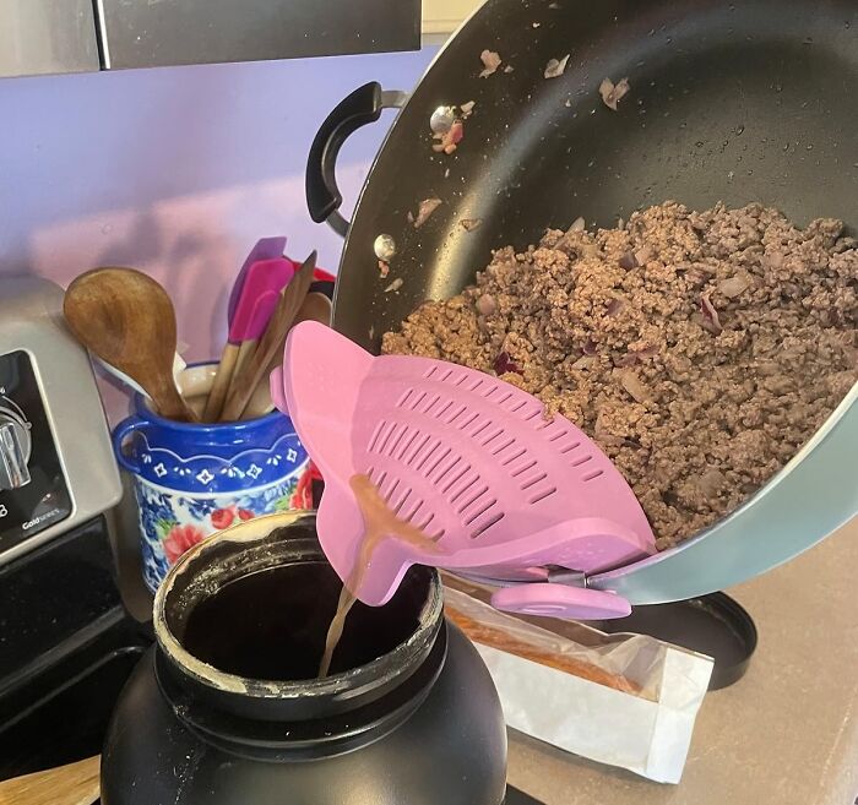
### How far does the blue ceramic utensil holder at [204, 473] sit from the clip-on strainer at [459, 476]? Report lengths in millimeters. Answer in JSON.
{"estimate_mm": 252}

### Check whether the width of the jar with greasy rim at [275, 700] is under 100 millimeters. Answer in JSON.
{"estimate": false}

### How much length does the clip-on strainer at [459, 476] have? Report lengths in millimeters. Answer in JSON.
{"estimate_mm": 219}

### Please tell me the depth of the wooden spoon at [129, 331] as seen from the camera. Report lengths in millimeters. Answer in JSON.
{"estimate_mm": 918}

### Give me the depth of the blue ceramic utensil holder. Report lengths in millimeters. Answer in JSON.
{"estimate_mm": 960}

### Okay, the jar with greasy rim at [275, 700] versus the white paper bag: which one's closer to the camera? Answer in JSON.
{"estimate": "jar with greasy rim"}

